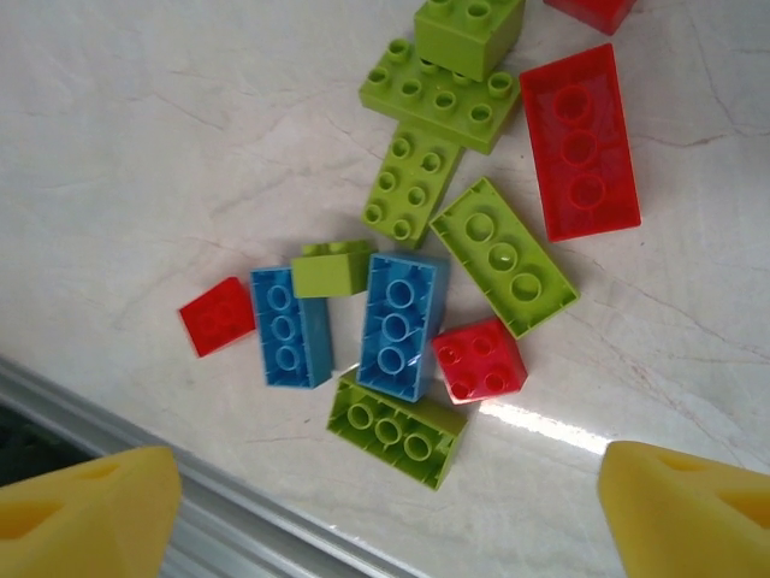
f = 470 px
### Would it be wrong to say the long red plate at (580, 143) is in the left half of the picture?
yes

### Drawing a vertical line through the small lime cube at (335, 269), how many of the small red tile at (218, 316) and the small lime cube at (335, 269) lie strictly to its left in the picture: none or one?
one

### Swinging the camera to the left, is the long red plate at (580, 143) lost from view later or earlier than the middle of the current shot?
earlier

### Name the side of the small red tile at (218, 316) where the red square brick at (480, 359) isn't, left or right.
left

